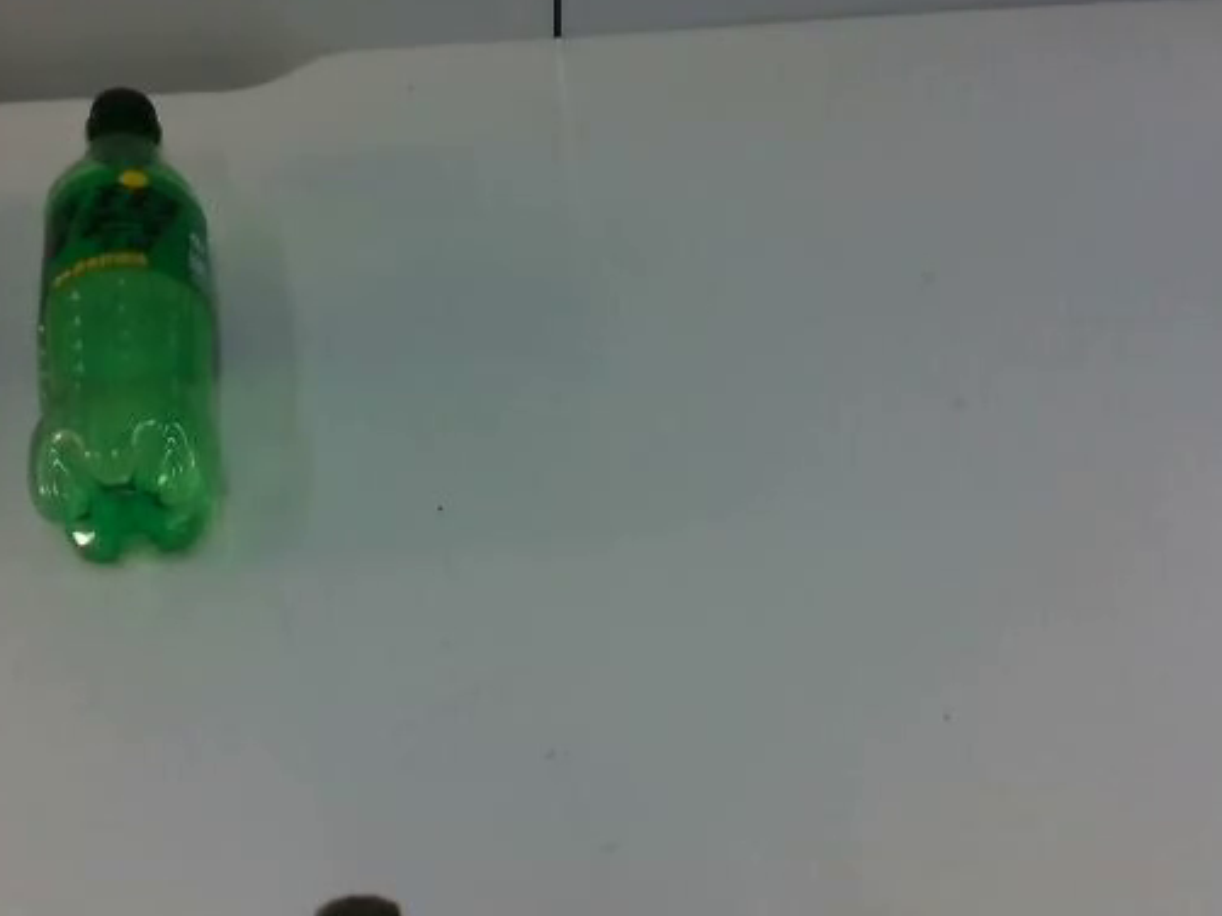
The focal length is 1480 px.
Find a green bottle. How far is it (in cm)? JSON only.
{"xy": [125, 453], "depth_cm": 48.9}
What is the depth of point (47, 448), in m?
0.492
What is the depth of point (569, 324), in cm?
59.1
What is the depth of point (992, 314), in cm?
58.5
